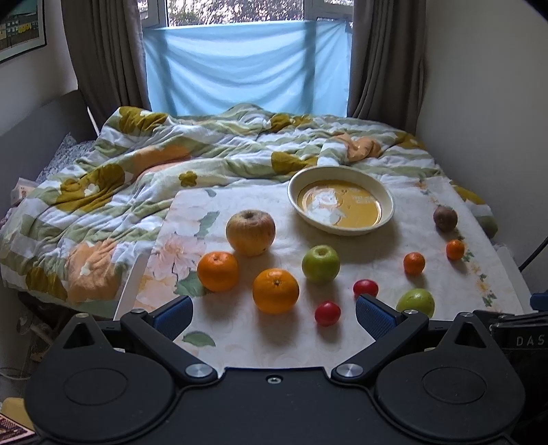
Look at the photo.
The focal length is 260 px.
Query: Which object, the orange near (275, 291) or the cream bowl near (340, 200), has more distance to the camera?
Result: It's the cream bowl.
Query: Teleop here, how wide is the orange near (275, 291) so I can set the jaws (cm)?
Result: About 5.7 centimeters across.
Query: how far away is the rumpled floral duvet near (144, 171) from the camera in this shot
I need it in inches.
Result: Approximately 35.1 inches.
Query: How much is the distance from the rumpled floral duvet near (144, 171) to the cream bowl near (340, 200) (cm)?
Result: My estimate is 78.6 centimeters.
